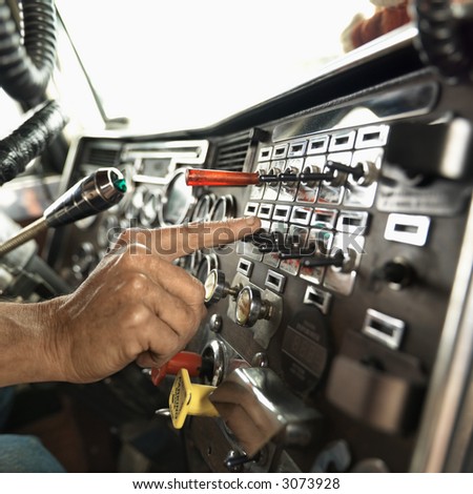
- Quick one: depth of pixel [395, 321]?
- About 0.283 m.
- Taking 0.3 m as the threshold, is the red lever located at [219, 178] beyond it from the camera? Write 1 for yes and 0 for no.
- 1
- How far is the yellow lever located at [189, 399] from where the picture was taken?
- About 0.357 m.
